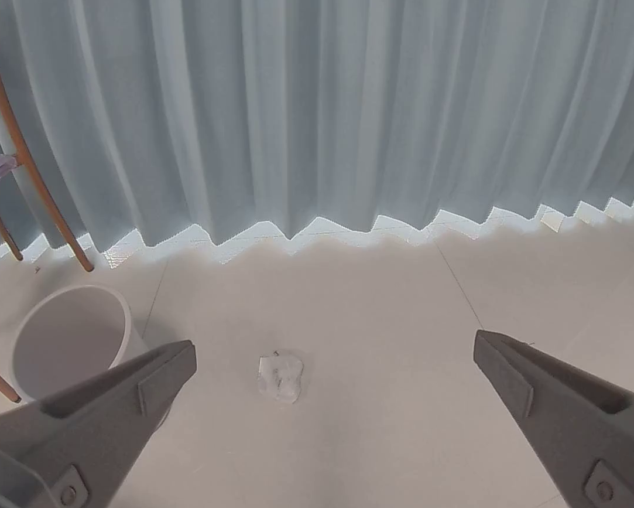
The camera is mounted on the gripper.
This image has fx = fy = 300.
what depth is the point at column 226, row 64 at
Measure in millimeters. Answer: 545 mm
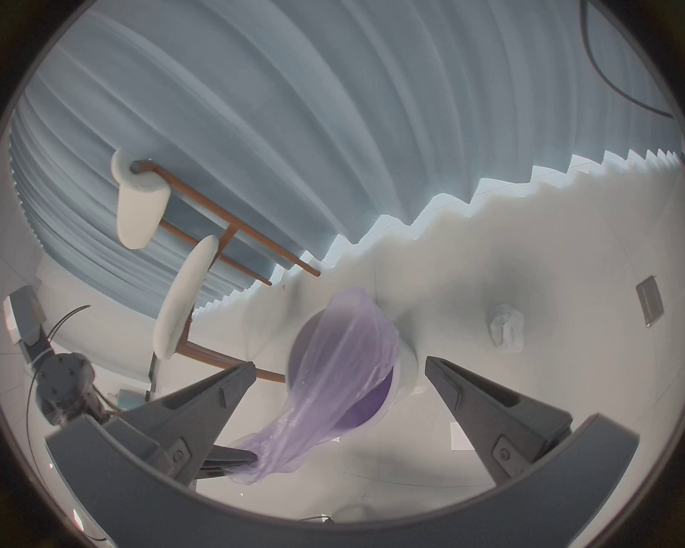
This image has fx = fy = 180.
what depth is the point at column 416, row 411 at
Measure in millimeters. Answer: 355 mm
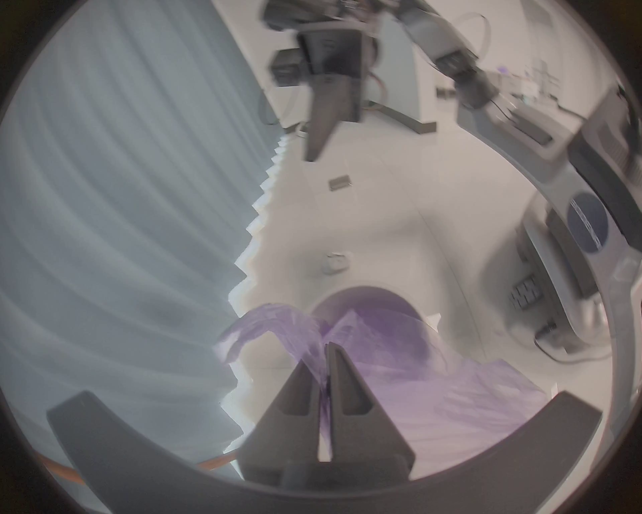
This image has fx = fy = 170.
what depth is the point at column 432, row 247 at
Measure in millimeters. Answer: 517 mm
